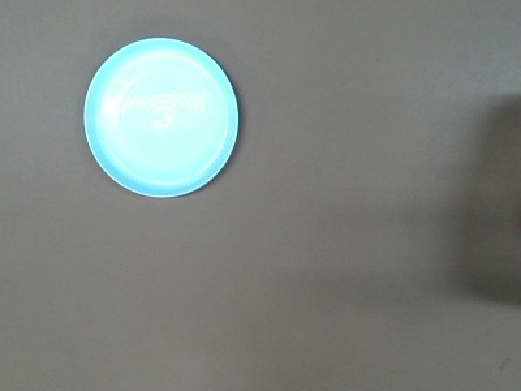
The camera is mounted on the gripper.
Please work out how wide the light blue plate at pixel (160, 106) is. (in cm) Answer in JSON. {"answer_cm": 18.2}
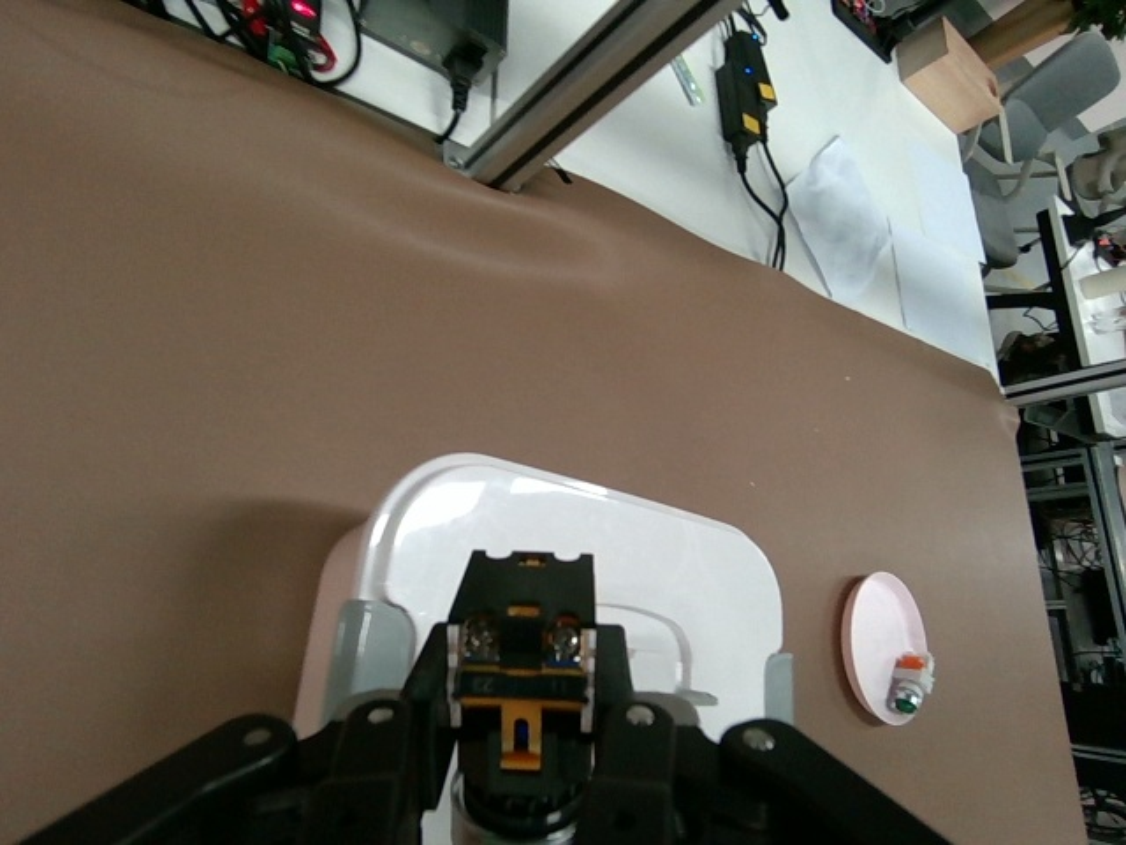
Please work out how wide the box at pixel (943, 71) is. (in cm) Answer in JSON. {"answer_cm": 13.8}
